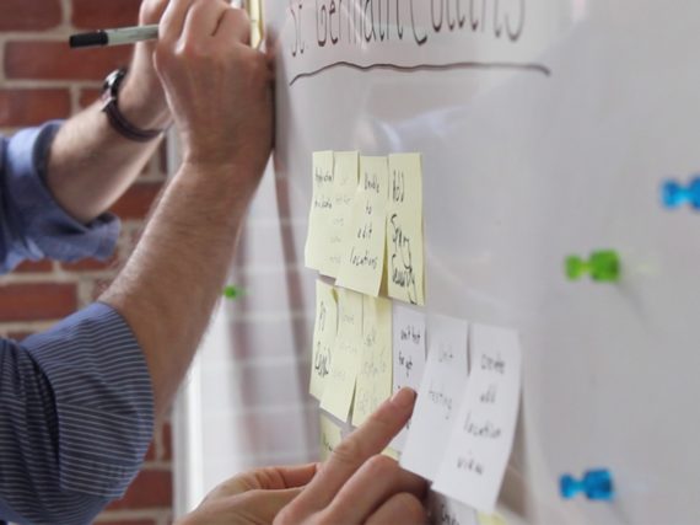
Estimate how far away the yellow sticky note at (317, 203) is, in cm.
112.6
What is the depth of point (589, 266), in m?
0.839
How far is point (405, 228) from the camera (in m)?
0.990
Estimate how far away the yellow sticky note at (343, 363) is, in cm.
109.0
